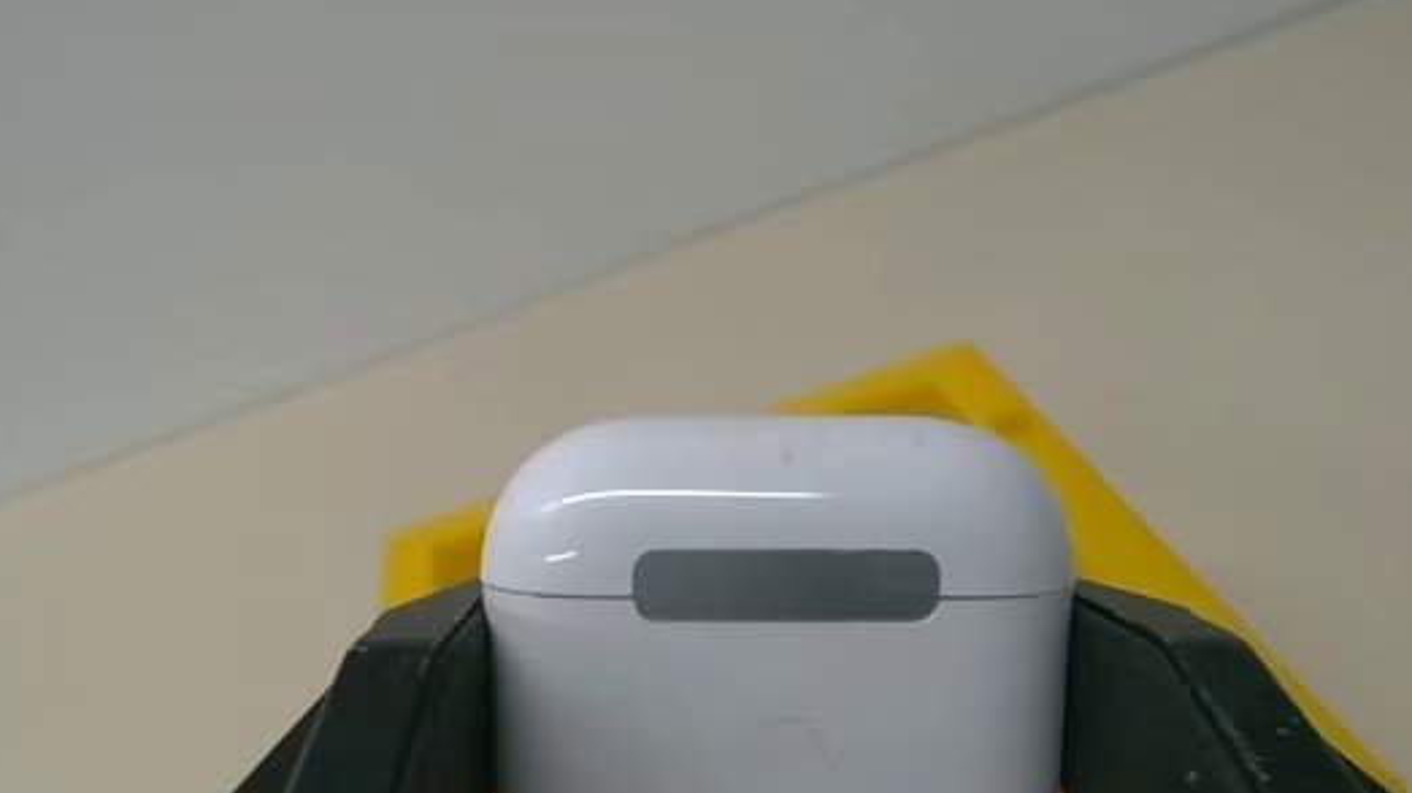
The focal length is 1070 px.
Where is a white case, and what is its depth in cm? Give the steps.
Position in the image: (783, 634)
Edges: (496, 661), (1064, 661)
Span in pixels = 1064 - 496 = 568 px
Physical span ≈ 4.6 cm
Depth = focal length * physical span / span in pixels = 1070 * 4.6 / 568 = 8.7 cm
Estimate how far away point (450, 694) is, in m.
0.08
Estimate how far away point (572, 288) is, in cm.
45.7
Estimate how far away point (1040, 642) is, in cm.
8.5
